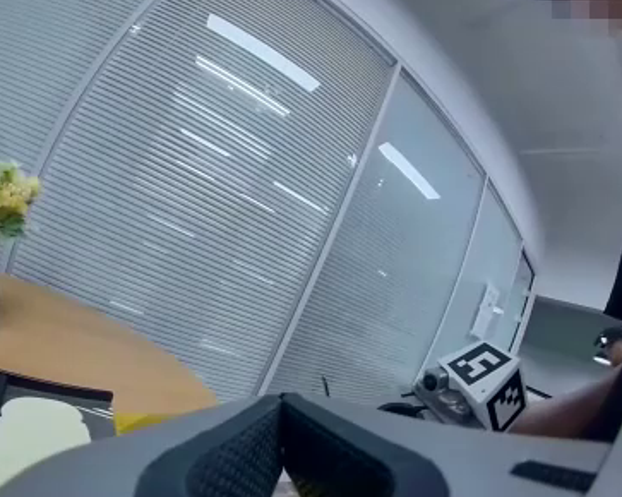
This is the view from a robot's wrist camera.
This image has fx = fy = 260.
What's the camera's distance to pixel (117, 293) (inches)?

28.4

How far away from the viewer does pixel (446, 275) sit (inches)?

64.4

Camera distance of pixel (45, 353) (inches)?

12.6

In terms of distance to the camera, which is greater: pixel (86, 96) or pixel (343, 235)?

pixel (343, 235)

